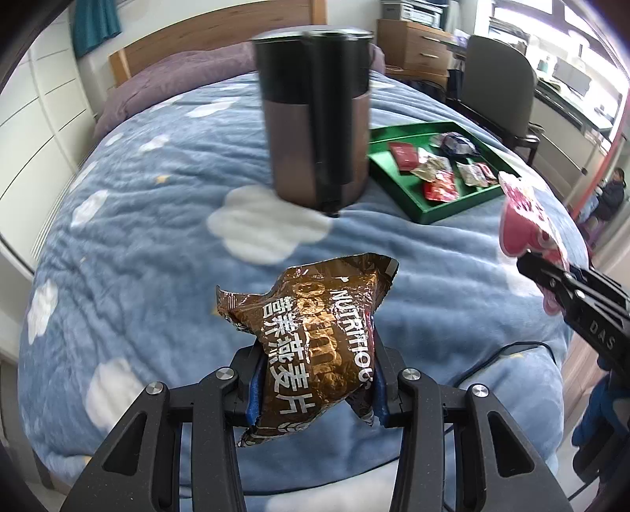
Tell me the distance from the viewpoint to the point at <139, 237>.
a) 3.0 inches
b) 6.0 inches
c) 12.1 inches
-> c
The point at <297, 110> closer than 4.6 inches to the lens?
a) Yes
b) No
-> b
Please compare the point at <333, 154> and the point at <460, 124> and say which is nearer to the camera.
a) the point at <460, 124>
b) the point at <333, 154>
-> b
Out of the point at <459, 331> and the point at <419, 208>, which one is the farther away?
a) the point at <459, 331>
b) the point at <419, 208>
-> b
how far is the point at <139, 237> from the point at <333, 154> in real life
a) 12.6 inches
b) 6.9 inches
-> a
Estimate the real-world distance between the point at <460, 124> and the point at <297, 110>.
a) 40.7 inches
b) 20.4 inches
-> b
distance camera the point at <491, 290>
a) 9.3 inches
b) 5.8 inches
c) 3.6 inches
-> a
